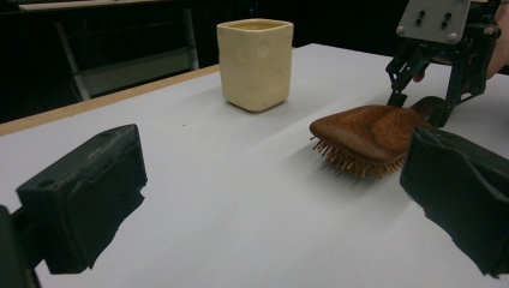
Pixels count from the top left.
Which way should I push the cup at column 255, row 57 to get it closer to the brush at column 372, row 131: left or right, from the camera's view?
Right

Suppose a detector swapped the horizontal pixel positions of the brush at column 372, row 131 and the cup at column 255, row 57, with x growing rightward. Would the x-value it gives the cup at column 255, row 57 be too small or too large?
Too large

